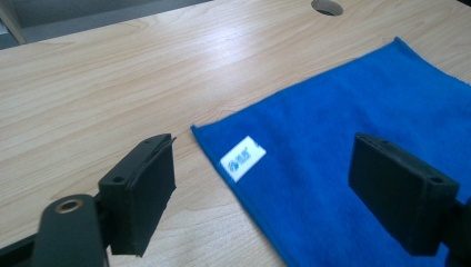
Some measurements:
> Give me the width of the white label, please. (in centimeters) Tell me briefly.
About 2.3 cm across.
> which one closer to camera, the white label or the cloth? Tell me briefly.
That would be the white label.
